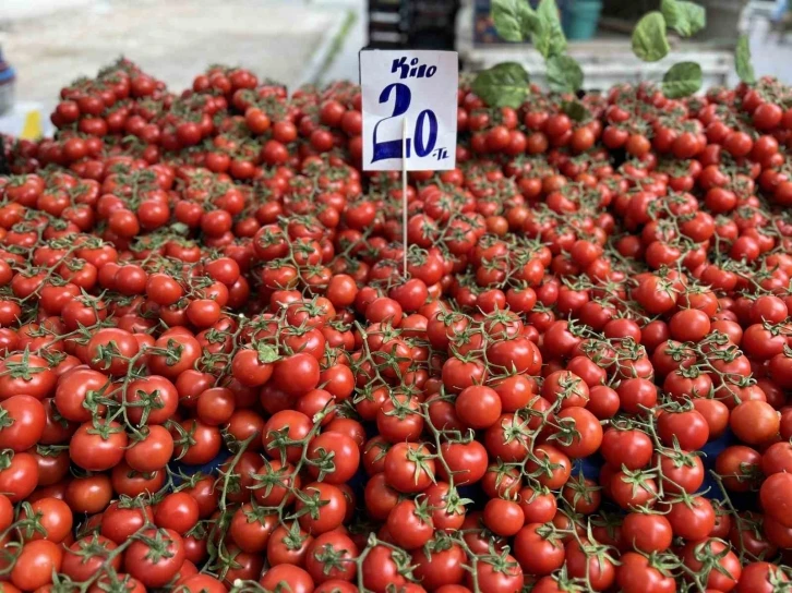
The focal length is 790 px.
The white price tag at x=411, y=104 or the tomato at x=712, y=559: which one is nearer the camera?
tomato

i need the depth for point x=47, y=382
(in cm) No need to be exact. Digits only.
66

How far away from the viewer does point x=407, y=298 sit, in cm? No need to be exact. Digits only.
78

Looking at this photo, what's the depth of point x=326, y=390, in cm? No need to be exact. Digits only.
68

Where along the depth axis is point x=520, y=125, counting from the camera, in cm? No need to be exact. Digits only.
107

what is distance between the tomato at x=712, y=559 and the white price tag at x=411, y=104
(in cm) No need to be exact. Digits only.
51

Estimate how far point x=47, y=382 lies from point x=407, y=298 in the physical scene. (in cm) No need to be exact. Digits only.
33

